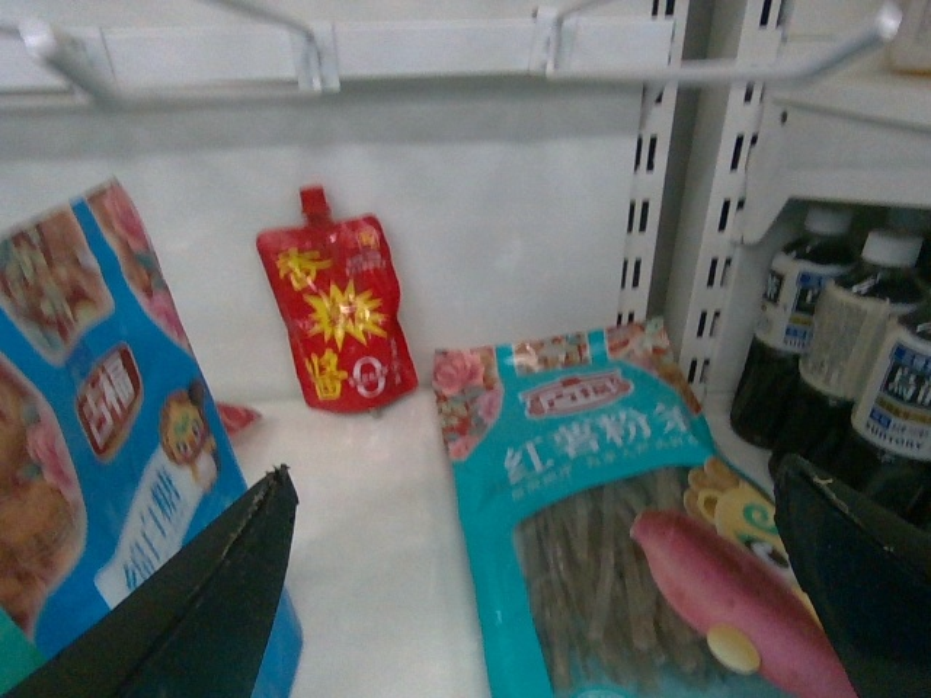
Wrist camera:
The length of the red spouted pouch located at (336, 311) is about 0.17 meters.
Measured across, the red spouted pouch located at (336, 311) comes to 0.09 meters.
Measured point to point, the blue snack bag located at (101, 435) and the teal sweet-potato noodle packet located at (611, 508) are 0.24 meters apart.
